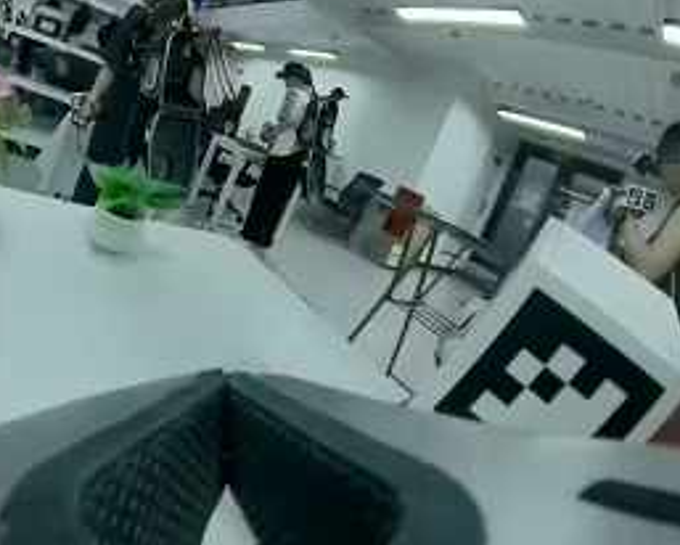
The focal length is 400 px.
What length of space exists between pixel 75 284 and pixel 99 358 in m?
0.094

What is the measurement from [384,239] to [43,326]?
5017mm

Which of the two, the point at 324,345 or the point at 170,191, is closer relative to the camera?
the point at 170,191

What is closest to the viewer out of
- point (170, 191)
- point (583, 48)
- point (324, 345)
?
point (170, 191)

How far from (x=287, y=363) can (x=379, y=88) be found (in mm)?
5278

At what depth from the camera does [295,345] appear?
0.414 m

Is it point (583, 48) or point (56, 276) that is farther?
point (583, 48)

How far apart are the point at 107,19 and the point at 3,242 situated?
11.077ft

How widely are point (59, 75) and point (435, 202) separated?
15.339 ft

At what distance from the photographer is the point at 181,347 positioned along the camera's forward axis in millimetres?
308

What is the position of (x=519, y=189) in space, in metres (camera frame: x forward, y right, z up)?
(5.776, 2.632, 1.099)

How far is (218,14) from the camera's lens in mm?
4821

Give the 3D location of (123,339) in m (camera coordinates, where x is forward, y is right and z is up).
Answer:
(0.273, -0.157, -0.057)

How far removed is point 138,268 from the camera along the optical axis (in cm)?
38.1

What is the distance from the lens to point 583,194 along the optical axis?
18.223ft

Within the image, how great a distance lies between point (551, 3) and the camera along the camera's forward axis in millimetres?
2891

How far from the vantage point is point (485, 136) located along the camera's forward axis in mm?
5241

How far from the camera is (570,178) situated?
218.18 inches

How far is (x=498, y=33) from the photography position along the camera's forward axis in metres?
3.489

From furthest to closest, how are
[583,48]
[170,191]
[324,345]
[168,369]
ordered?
[583,48]
[324,345]
[170,191]
[168,369]

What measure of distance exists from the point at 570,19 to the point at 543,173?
2842 mm

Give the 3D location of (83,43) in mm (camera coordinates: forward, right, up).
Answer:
(2514, -2121, 1905)
